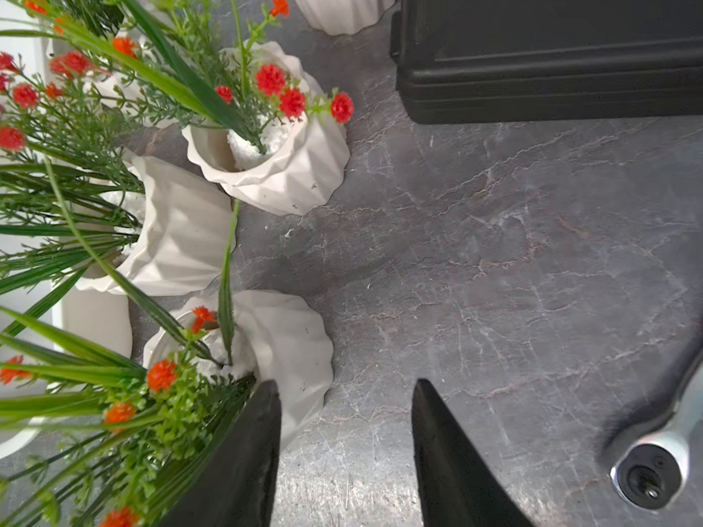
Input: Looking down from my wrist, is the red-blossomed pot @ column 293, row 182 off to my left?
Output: Yes.
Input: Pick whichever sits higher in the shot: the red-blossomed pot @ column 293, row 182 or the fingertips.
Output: The red-blossomed pot @ column 293, row 182.
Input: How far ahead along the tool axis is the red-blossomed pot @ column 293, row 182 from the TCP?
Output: 0.131 metres.
